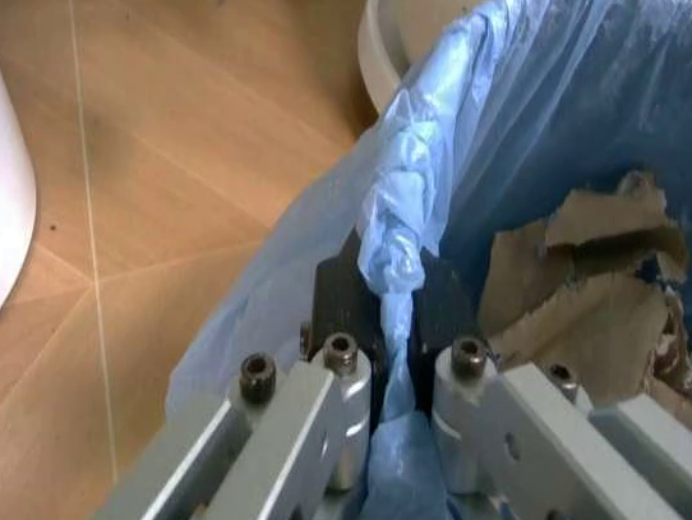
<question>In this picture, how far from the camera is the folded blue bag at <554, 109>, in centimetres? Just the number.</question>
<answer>17.5</answer>
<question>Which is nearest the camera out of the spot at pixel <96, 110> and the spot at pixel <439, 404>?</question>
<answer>spot at pixel <439, 404></answer>
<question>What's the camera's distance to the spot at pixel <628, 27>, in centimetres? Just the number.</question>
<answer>15.7</answer>
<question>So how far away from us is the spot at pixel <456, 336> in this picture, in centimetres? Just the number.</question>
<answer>9.6</answer>
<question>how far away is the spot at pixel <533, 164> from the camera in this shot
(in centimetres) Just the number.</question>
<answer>19.3</answer>
